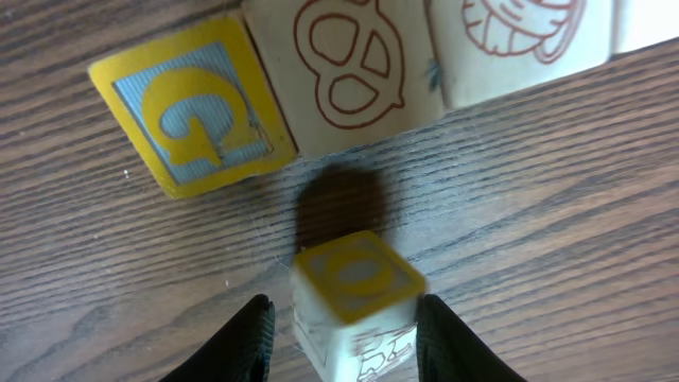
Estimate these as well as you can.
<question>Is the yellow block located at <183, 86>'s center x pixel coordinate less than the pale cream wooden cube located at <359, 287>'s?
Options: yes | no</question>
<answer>yes</answer>
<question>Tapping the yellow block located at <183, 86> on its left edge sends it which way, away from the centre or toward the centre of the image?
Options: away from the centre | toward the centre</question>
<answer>toward the centre</answer>
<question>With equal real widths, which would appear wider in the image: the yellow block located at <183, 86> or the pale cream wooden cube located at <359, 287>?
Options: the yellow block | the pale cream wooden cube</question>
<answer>the yellow block</answer>
